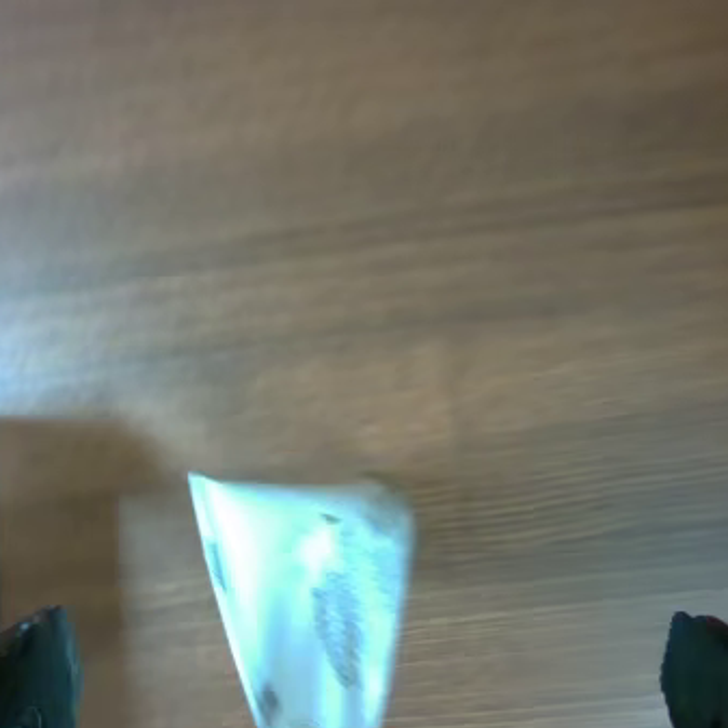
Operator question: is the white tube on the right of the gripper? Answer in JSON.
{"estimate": false}
